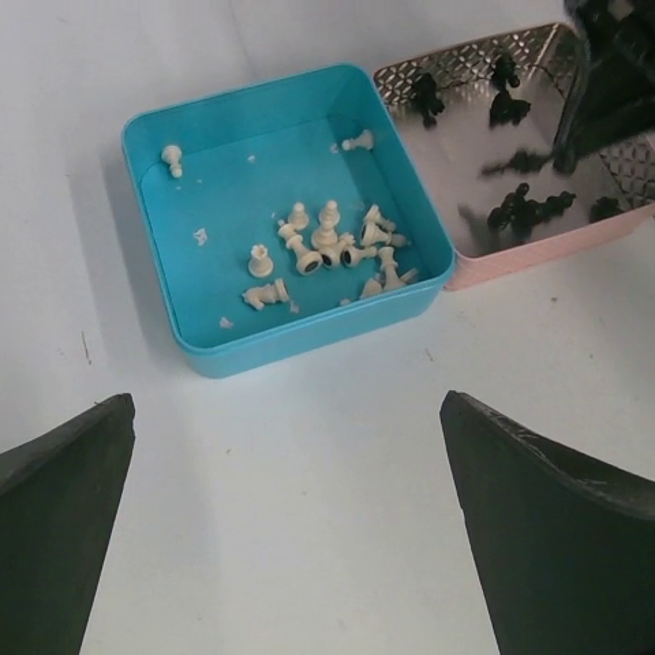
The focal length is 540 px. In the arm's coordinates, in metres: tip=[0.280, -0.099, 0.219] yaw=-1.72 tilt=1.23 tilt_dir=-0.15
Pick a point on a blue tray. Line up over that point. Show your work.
Blue tray: pixel (258, 143)
Where the gripper would land: (292, 469)
Offset right in the picture ≈ -0.026 m
Offset up in the picture ≈ 0.254 m
Picture right, in the arm's axes = (cos(yaw), sin(yaw)) = (cos(-1.72), sin(-1.72)) = (-0.149, -0.989)
Picture up, in the arm's axes = (-sin(yaw), cos(yaw)) = (0.989, -0.149)
Move = offset right × picture right + offset up × picture up = -0.026 × (-0.149, -0.989) + 0.254 × (0.989, -0.149) = (0.255, -0.012) m
Target = tip + move = (0.280, -0.099) + (0.255, -0.012) = (0.535, -0.111) m
Length of the move = √(0.255² + (-0.012)²) = 0.255 m
Lined up already (within 0.02 m)? 0.255 ≥ 0.02, so no
